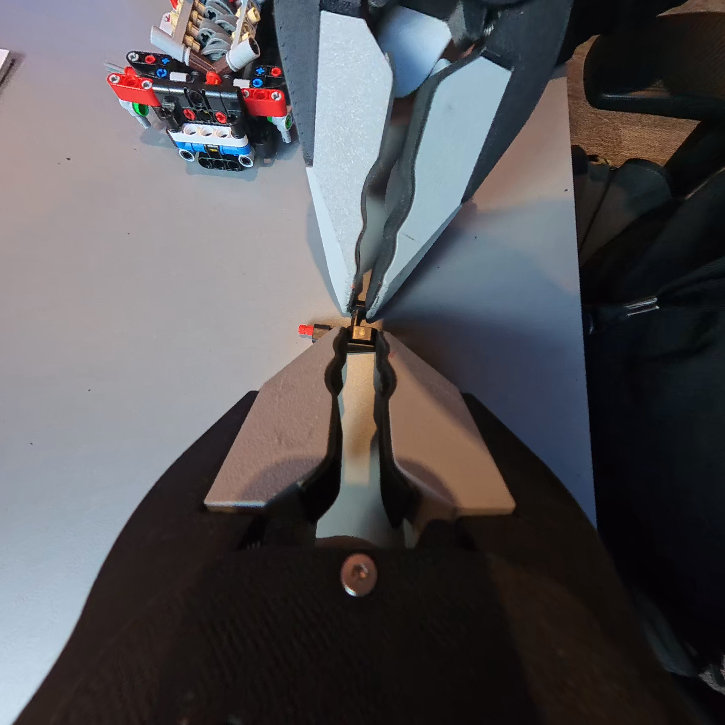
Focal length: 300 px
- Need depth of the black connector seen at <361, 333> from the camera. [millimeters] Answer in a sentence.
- From where the picture was taken, the black connector seen at <361, 333> is about 149 millimeters away.
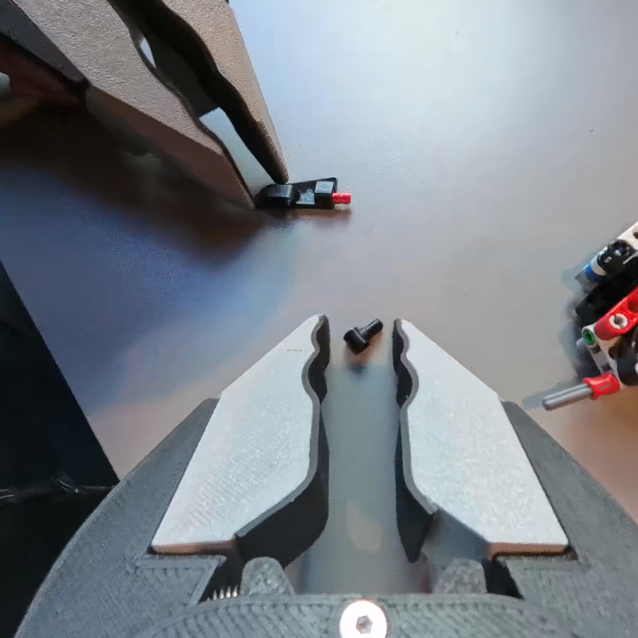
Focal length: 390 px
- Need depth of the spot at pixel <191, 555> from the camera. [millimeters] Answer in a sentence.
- From where the picture was taken, the spot at pixel <191, 555> is about 62 millimeters away.
